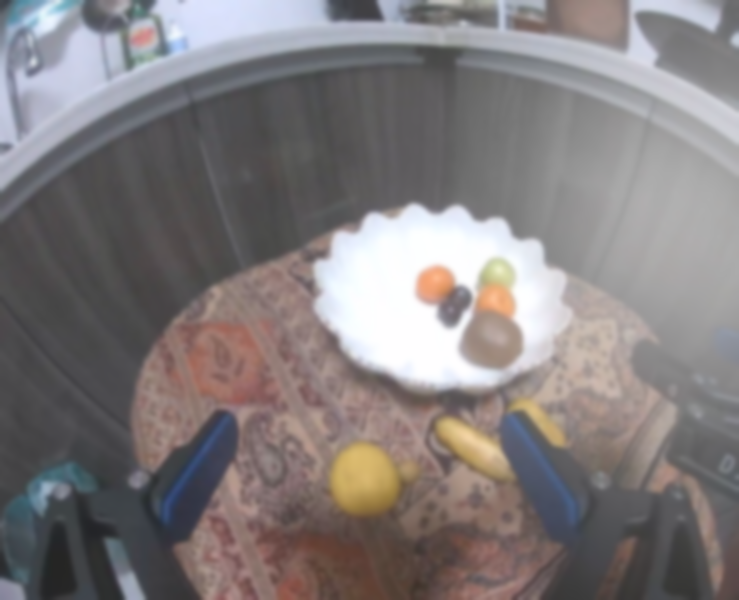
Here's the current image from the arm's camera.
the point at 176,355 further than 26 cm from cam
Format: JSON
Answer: {"result": true}
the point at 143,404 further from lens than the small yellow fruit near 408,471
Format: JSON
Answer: {"result": true}
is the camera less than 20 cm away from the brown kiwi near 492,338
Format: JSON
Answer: {"result": false}
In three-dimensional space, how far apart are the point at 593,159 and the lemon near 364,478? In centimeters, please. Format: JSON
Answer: {"result_cm": 49.2}
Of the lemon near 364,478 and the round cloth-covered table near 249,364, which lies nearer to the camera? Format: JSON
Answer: {"result": "lemon"}
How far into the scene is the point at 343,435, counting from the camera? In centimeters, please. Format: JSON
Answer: {"result_cm": 28.0}
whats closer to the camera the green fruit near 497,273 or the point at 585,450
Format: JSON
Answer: {"result": "point at 585,450"}
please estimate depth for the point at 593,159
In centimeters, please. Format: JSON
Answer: {"result_cm": 34.9}
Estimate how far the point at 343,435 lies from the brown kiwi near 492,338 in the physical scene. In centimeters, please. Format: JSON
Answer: {"result_cm": 16.9}
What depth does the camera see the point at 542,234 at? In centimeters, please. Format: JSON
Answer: {"result_cm": 49.7}
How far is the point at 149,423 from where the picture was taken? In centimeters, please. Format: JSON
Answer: {"result_cm": 28.1}
